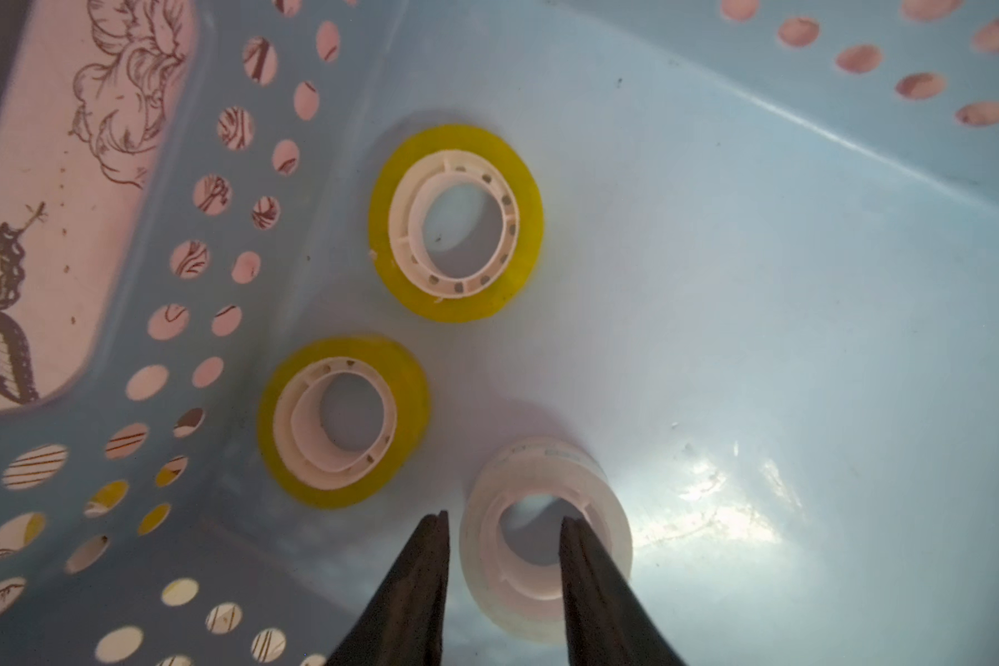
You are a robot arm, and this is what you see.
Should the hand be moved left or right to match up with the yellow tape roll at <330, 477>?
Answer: My answer: left.
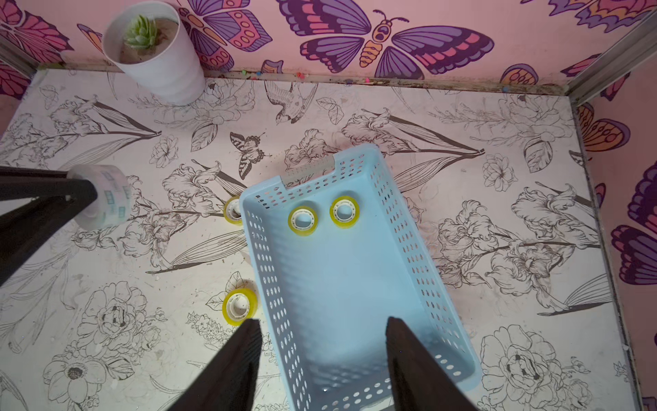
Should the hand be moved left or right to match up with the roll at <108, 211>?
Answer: My answer: left.
